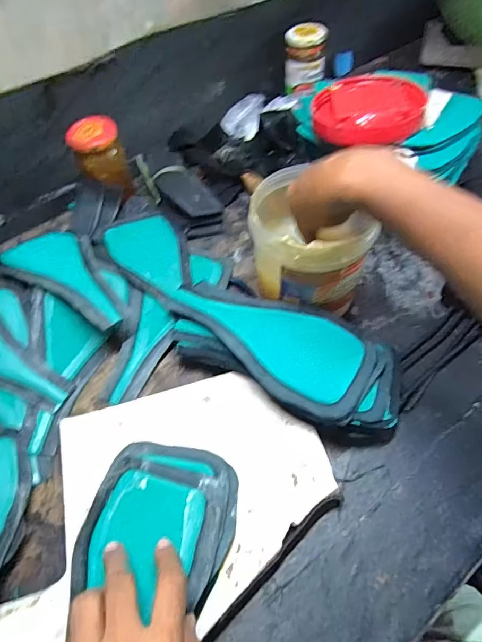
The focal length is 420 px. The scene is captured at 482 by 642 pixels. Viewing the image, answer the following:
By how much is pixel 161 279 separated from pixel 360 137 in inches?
10.44

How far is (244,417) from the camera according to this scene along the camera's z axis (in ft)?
1.27

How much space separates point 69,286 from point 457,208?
36.0 centimetres

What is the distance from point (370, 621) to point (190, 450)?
0.601 ft

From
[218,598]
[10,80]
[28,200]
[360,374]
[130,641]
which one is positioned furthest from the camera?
[28,200]

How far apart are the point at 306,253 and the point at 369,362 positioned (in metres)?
0.12

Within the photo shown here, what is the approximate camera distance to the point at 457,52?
75.9 centimetres

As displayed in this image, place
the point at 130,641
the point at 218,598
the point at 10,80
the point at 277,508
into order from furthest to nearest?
the point at 10,80, the point at 277,508, the point at 218,598, the point at 130,641

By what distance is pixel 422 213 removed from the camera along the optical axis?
0.28 meters

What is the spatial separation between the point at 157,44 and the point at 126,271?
34.2cm

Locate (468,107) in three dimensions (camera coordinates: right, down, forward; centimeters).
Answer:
(27.6, -25.9, 51.0)

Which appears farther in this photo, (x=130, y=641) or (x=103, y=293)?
(x=103, y=293)

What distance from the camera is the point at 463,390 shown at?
410 millimetres

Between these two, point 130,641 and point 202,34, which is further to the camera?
point 202,34

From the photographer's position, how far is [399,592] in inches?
12.55

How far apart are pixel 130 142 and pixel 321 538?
1.927ft

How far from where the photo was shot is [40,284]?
44.7 cm

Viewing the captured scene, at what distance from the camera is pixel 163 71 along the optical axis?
615mm

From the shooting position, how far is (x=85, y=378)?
0.44 meters

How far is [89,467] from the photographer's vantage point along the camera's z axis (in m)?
0.37

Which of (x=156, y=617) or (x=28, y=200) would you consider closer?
(x=156, y=617)

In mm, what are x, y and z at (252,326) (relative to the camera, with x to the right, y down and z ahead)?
(11, 5, 407)

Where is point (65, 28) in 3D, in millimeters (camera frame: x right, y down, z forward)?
(-211, -351, 505)
